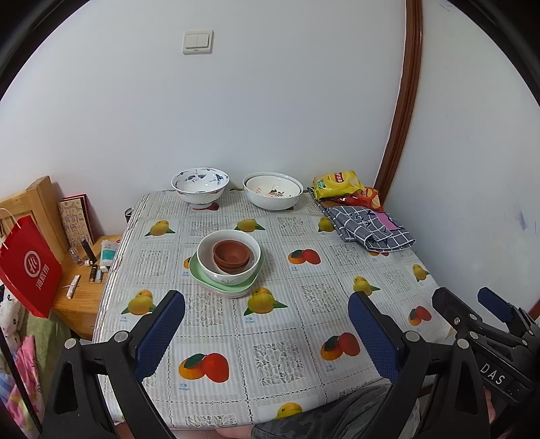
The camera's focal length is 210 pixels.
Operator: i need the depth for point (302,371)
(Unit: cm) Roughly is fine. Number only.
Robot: 29
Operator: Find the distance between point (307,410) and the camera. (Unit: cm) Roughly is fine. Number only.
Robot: 23
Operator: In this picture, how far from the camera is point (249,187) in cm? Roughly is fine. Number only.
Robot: 68
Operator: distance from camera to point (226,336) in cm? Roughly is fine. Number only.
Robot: 33
